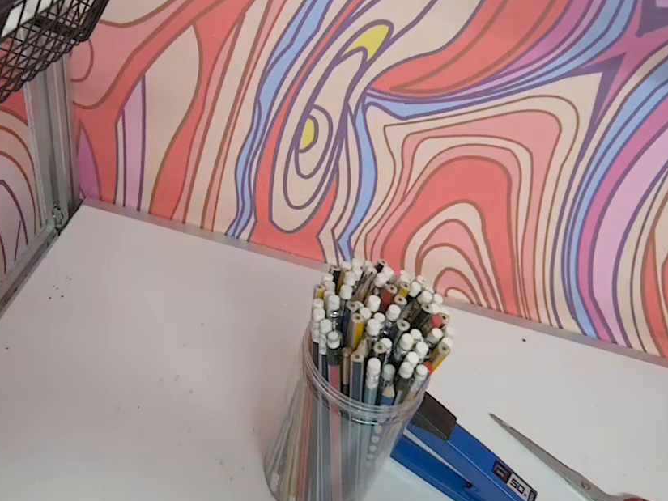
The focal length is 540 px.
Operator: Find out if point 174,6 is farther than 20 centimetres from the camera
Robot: yes
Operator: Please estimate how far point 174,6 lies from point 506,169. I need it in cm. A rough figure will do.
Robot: 36
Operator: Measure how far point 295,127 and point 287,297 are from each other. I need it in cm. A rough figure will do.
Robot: 17
